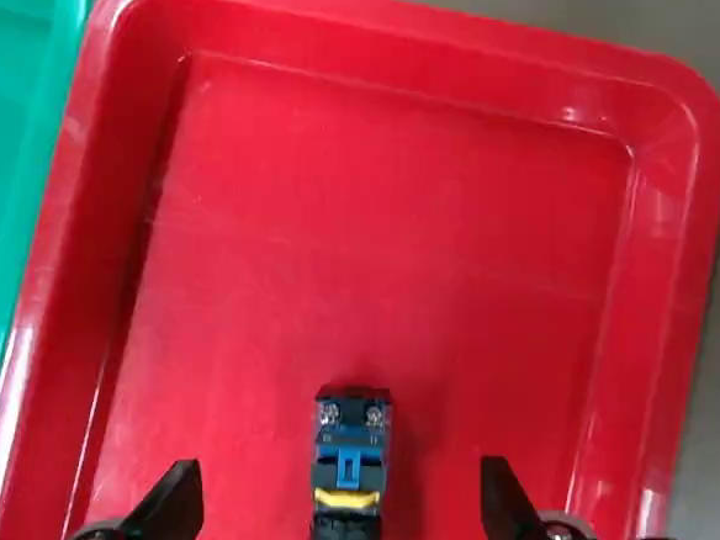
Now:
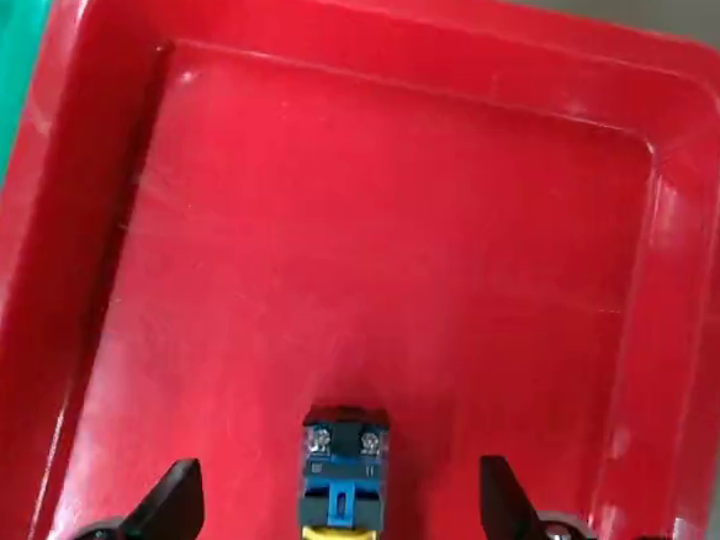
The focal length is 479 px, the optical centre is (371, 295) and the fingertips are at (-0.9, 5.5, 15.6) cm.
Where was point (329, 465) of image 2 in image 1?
[338, 435]
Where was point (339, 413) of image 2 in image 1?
[346, 392]
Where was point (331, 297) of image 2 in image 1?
[336, 287]
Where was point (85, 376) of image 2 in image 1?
[117, 359]
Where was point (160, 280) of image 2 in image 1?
[183, 270]
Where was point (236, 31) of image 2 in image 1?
[252, 44]
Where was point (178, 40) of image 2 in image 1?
[197, 51]
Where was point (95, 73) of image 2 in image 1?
[124, 84]
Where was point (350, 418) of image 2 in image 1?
[356, 395]
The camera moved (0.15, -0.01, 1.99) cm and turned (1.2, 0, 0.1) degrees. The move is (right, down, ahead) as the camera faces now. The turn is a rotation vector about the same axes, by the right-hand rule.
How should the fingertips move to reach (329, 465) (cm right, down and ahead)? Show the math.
Same point in image 1: (338, 435)
Lens distortion: small
Without the rotation = (338, 435) rotated by (-1.2, 0, -0.1) degrees = (338, 446)
Parallax in y = 446 - 465 = -19 px
Pixels from centre = 446 - 295 = 151 px
Depth = (focal length * move down - pixels from centre * move ahead) / parallax = (479 * (-0.01) - 151 * 1.99) / (-19) = (-4.79 - 300.49) / (-19) = -305.28 / (-19) = 16.1 cm
Right of the camera = (x - centre x) * depth / focal length = (329 - 371) * 16.1 / 479 = -1.4 cm
Down from the camera = (y - centre y) * depth / focal length = (465 - 295) * 16.1 / 479 = 5.7 cm
From the fingertips = (right, down, depth) - fingertips = (-1.4, 5.7, 16.1) - (-0.9, 5.5, 15.6) = (-0.5, 0.2, 0.5) cm
Would closing now pinch that exact spot? maybe
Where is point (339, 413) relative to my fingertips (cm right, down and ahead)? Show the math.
Same point in image 1: (346, 392)
Lens distortion: small, but there's too little parallax to triangulate reliably
Depth by eye ≈ 17.4 cm
Right of the camera = (x - centre x) * depth / focal length = (339 - 371) * 17.4 / 479 = -1.2 cm
Down from the camera = (y - centre y) * depth / focal length = (413 - 295) * 17.4 / 479 = 4.3 cm
From the fingertips = (right, down, depth) - fingertips = (-1.2, 4.3, 17.4) - (-0.9, 5.5, 15.6) = (-0.3, -1.2, 1.8) cm
Would closing now pinch that exact spot? no
